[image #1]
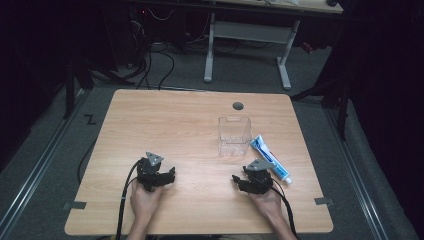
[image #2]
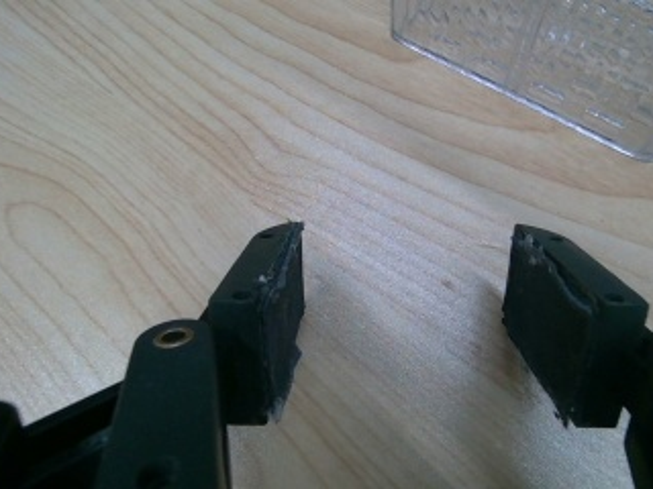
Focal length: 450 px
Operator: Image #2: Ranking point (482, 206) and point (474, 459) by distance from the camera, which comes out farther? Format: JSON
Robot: {"estimate": "point (482, 206)"}
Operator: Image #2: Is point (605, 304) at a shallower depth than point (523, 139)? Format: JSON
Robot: {"estimate": true}
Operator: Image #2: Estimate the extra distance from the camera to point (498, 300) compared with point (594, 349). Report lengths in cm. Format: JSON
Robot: {"estimate_cm": 4.2}
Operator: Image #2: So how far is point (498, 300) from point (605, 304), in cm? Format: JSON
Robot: {"estimate_cm": 4.4}
